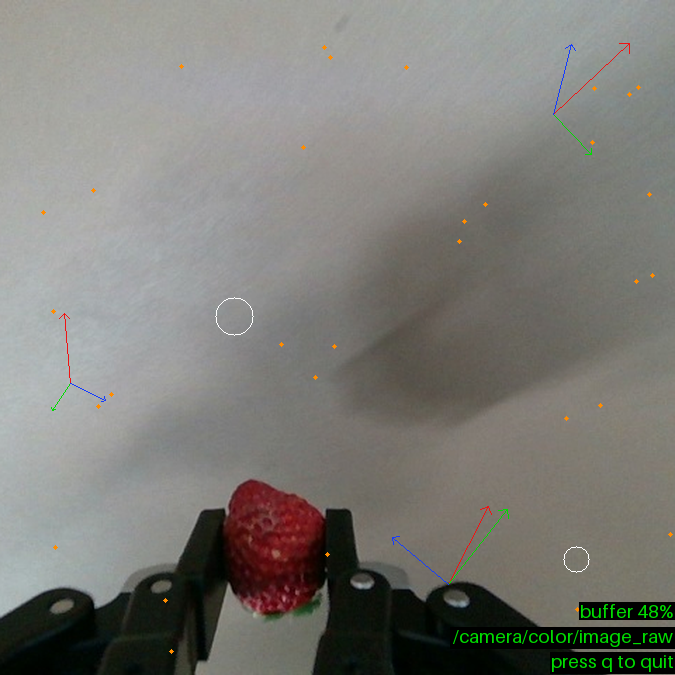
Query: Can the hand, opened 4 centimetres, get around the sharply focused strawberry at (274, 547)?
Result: yes
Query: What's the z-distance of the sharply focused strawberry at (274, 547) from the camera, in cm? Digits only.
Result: 13.1
